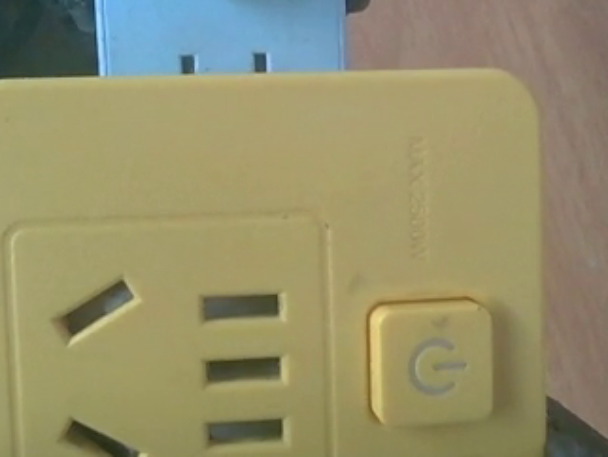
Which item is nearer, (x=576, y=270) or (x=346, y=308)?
(x=346, y=308)

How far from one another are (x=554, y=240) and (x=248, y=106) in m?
0.290

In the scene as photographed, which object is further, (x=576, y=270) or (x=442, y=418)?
(x=576, y=270)

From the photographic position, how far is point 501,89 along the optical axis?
0.251ft

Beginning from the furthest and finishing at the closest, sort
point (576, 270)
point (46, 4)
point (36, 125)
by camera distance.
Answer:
point (46, 4) → point (576, 270) → point (36, 125)

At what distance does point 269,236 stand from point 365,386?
18 mm

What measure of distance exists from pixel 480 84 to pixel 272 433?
0.135 feet

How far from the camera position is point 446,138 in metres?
0.076

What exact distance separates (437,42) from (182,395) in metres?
0.368

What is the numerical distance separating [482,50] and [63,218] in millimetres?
362

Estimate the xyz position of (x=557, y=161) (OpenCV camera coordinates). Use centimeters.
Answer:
(11.9, -3.2, 35.4)

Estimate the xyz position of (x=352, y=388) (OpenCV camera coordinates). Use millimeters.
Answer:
(5, 16, 76)

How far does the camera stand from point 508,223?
0.078 meters

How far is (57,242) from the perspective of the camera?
0.070m

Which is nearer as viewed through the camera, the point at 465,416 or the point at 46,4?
the point at 465,416

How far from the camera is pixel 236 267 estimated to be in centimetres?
7.3

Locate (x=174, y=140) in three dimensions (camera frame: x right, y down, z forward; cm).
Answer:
(-1.3, -0.9, 7.1)

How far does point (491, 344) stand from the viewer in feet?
0.252

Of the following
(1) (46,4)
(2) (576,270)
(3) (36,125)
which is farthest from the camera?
(1) (46,4)

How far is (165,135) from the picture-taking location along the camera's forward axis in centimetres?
7.1

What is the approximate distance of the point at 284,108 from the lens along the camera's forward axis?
7.3 centimetres

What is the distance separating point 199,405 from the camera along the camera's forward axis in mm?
74
